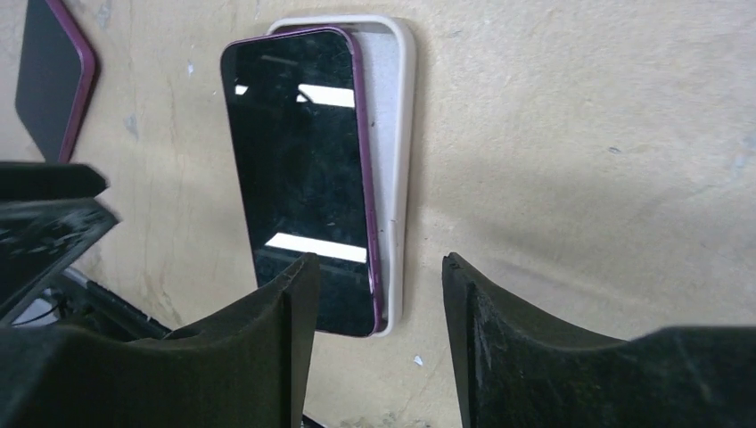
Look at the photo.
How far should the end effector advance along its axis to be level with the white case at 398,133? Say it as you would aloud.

Five centimetres

